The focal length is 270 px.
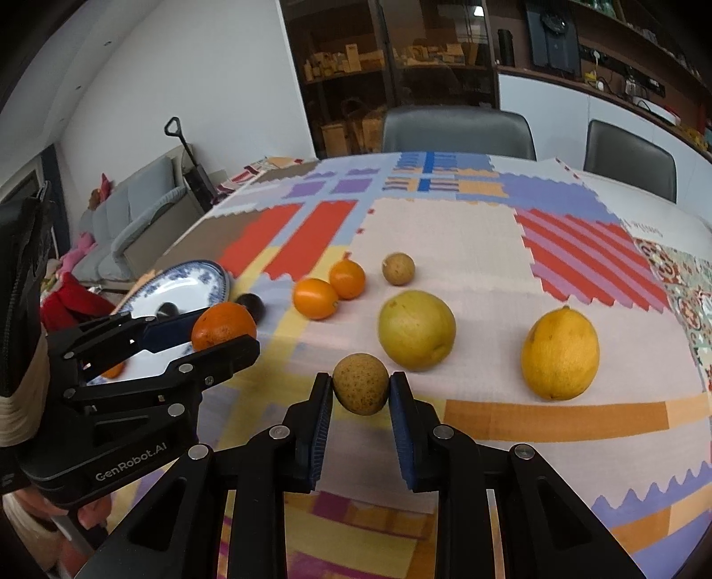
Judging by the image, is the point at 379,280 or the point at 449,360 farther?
the point at 379,280

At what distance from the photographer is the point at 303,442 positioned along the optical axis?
73 mm

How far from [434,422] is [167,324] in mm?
157

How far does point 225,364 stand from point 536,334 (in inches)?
6.80

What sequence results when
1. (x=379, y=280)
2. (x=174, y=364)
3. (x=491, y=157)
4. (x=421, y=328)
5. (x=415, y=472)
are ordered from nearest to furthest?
(x=415, y=472) → (x=174, y=364) → (x=421, y=328) → (x=379, y=280) → (x=491, y=157)

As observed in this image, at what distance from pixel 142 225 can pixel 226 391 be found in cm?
185.1

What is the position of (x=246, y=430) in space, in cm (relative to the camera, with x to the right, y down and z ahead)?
(-7.8, 8.4, 16.3)

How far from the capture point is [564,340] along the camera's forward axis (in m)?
0.118

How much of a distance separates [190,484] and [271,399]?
13.4 centimetres

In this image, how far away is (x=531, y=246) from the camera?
0.250 metres

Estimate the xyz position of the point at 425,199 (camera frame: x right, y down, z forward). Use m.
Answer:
(0.090, -0.150, 0.355)

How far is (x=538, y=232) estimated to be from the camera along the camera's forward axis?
0.876ft

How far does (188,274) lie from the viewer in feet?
0.999

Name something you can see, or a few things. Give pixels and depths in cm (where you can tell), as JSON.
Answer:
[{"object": "small brown speckled fruit", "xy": [361, 389], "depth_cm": 11.0}, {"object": "grey sofa", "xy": [129, 223]}]

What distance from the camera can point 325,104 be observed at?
1.065m

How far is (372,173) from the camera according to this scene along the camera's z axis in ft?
1.521

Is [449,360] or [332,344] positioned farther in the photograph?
[332,344]

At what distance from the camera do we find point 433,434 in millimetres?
75
